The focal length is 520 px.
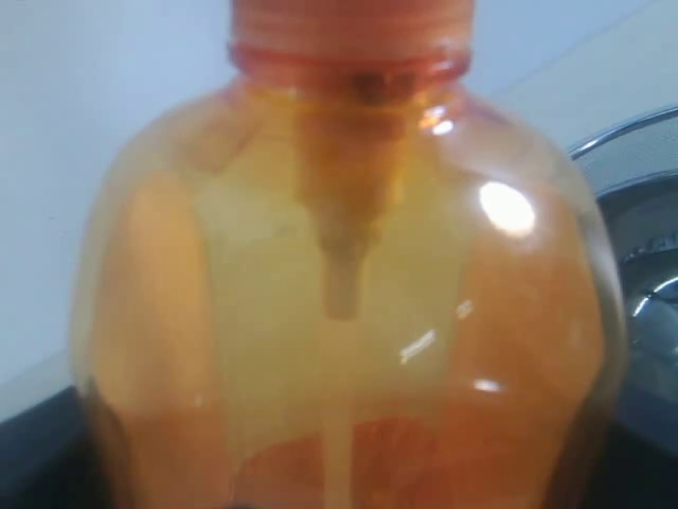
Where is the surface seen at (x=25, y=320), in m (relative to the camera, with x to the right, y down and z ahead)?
(-0.257, 0.074, 0.437)

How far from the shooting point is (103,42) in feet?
1.30

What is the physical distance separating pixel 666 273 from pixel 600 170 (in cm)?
5.9

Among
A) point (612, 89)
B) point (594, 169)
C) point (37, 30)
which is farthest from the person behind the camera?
point (612, 89)

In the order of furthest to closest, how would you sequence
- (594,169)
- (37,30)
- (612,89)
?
(612,89), (37,30), (594,169)

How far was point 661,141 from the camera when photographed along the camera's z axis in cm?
27.0

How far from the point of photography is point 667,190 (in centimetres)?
25.1

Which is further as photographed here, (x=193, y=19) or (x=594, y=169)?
(x=193, y=19)

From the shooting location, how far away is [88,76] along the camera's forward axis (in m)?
0.40

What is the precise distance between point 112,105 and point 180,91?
0.05 meters

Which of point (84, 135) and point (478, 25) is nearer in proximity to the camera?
point (84, 135)

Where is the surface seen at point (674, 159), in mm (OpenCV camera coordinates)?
(168, -35, 262)

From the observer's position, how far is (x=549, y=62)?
0.55 meters

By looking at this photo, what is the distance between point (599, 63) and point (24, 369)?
1.949ft

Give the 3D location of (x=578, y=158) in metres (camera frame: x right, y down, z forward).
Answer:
(0.127, -0.038, 0.275)

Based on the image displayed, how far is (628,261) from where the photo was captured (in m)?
0.25

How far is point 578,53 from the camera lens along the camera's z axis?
547 millimetres

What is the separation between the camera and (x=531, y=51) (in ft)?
1.75

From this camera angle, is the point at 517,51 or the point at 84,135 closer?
the point at 84,135

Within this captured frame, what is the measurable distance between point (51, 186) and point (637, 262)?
40.3 centimetres

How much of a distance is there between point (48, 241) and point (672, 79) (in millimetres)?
525

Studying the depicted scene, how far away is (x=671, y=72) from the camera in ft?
1.46

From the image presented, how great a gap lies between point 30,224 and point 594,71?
515 millimetres
